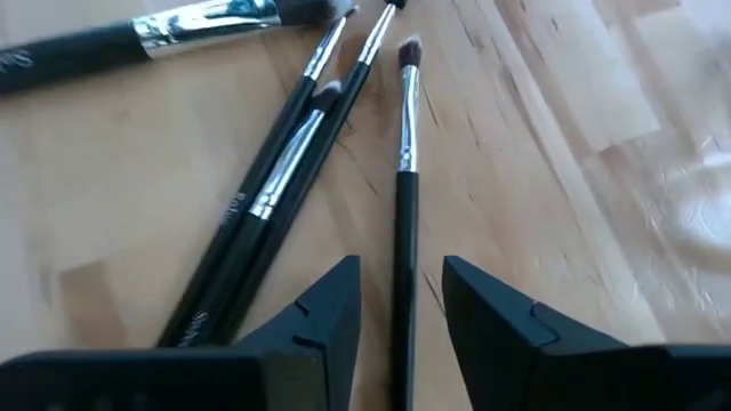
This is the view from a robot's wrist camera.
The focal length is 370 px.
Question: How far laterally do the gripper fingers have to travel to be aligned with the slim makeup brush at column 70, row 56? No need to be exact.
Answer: Left 11 cm

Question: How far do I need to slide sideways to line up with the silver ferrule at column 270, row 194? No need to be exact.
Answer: Left 4 cm

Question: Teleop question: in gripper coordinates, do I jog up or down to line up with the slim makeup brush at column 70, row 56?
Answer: Up

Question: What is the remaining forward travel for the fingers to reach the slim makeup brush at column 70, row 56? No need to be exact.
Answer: ~3 cm

